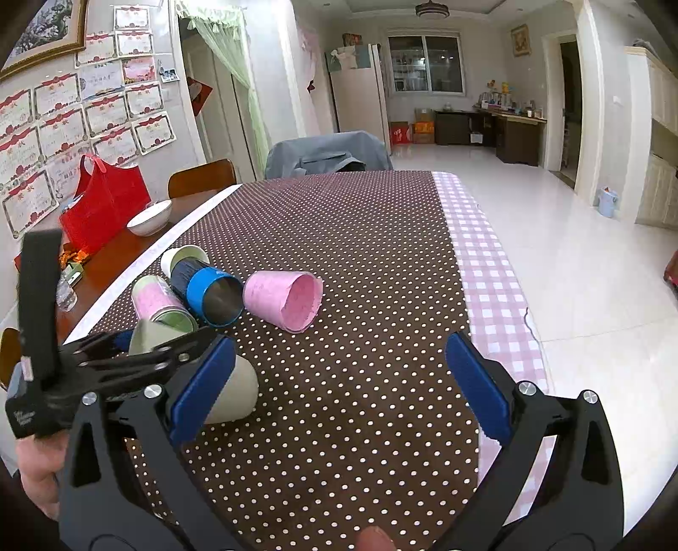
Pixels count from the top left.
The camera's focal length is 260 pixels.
Quick check: width of the pink cup located at (286, 299)? Answer in m.
0.061 meters
how long the pink cup located at (286, 299) is? Answer in m.
0.086 meters
Of the white bowl located at (149, 221) and the pink cup located at (286, 299), which one is farther from the camera?
The white bowl
